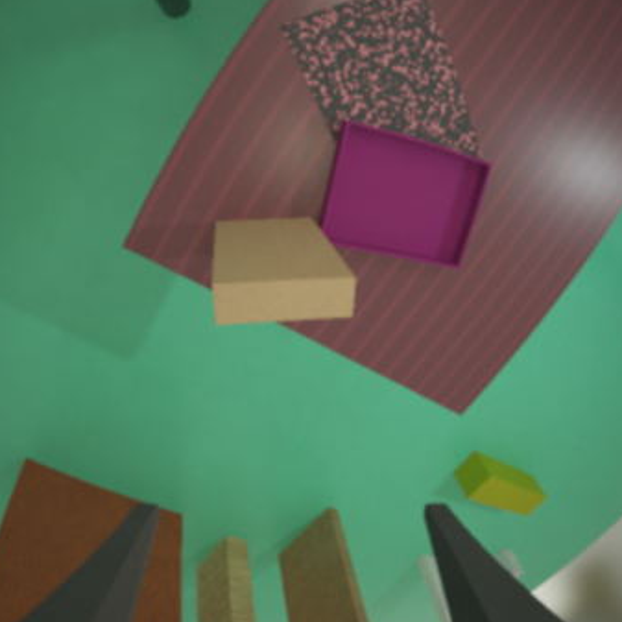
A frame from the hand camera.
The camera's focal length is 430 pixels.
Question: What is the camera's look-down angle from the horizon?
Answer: 61 deg.

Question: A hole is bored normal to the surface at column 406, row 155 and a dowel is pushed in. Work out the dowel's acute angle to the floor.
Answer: 90 deg.

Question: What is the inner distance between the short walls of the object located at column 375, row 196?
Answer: 24 centimeters.

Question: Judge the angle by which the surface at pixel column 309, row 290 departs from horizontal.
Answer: 1 deg.

